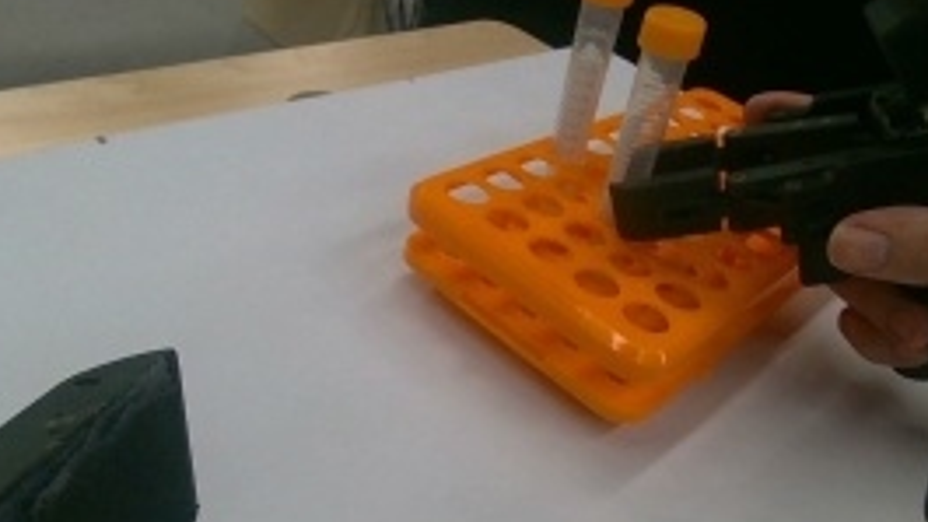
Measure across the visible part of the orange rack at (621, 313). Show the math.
Physical size ≈ 12.8 cm
Edges: (471, 163), (723, 352)
Size in the image = √((723 - 471)² + (352 - 163)²) = 315 px
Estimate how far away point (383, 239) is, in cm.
35.2
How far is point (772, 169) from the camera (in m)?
0.264
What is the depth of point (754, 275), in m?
0.302
